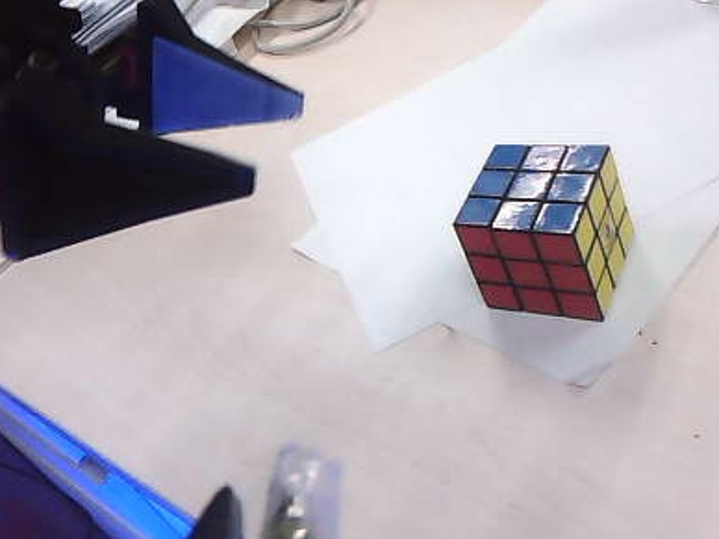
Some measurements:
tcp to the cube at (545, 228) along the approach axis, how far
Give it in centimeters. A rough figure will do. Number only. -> 23
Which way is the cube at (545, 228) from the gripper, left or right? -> right
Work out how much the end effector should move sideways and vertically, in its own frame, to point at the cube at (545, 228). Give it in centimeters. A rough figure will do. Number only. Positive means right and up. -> [10, -13]
